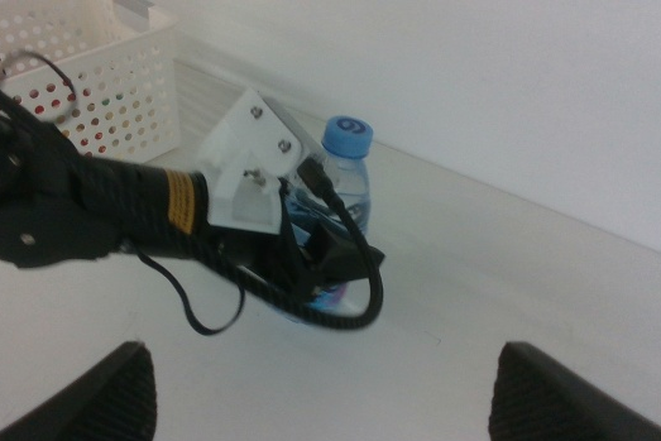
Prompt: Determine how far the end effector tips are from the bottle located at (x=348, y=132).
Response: 9.4 in

